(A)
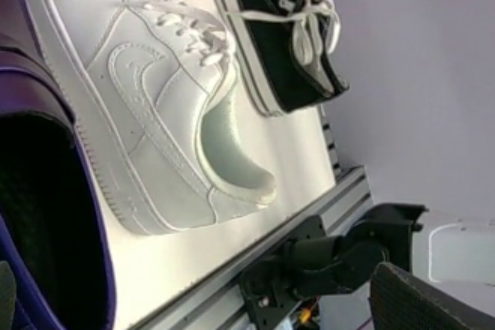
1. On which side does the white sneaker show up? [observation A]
Left.
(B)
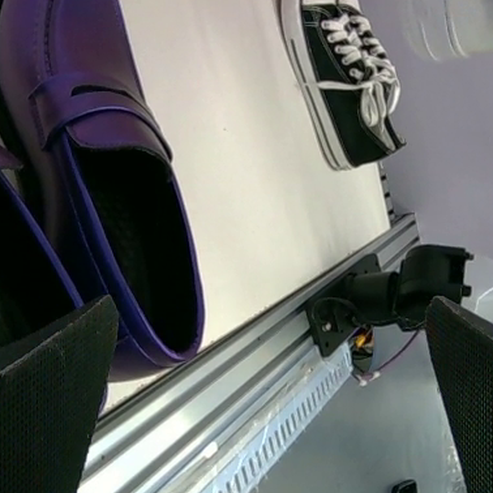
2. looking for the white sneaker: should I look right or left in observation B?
Right.
